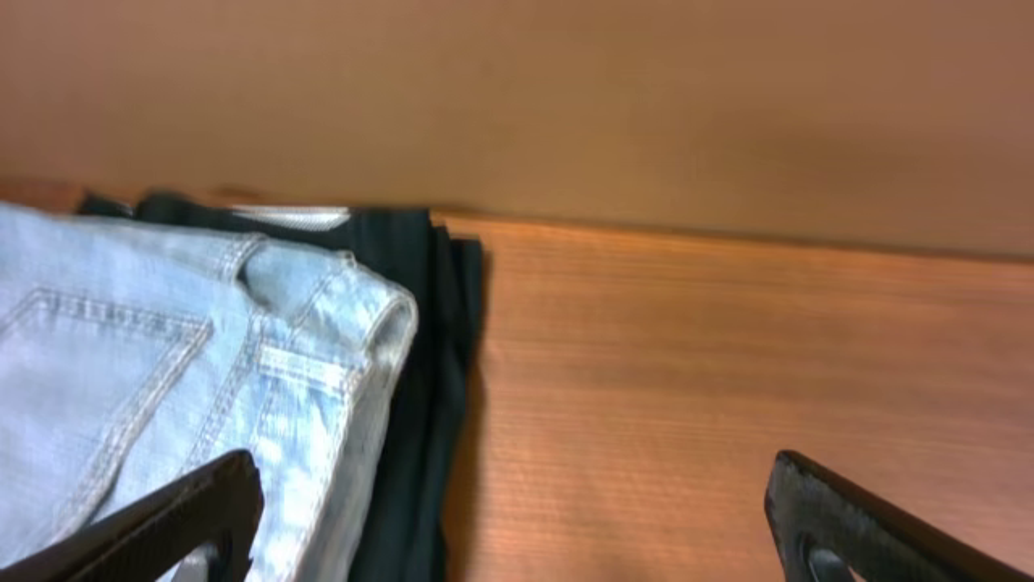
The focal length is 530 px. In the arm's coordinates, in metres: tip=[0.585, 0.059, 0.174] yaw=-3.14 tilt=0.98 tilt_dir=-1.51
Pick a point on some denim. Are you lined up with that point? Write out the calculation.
Denim: pixel (199, 341)
Where the gripper would land, going straight down: (544, 550)
Gap right in the picture: about -0.163 m
Gap up in the picture: about 0.085 m
Picture right, in the arm's axes = (cos(yaw), sin(yaw)) = (cos(-3.14), sin(-3.14)) = (-1.000, -0.002)
Picture up, in the arm's axes = (-sin(yaw), cos(yaw)) = (0.002, -1.000)
Move = gap right * picture right + gap up * picture up = -0.163 * (-1.000, -0.002) + 0.085 * (0.002, -1.000) = (0.163, -0.085) m
Goal = tip + move = (0.585, 0.059) + (0.163, -0.085) = (0.748, -0.026) m
Length of the move = sqrt(0.163^2 + (-0.085)^2) = 0.184 m
Lined up (within 0.02 m)? 0.184 >= 0.02, so no
